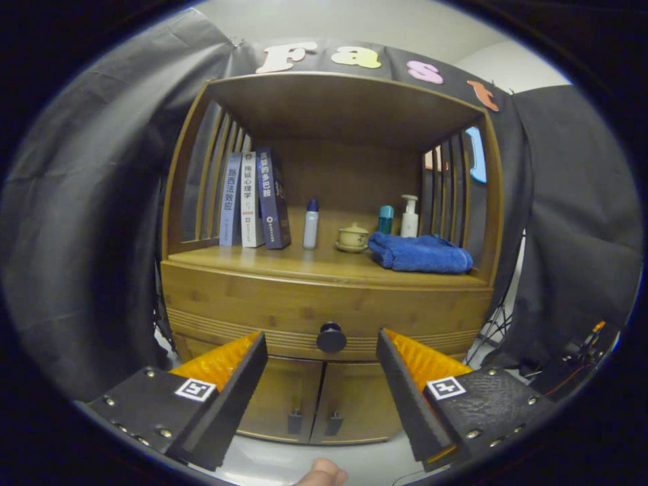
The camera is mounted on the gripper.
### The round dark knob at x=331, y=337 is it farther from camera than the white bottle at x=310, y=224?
No

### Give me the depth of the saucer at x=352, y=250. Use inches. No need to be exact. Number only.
21

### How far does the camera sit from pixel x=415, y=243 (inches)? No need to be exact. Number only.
15

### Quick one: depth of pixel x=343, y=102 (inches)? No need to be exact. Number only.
14

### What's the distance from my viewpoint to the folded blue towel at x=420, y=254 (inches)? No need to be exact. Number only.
14

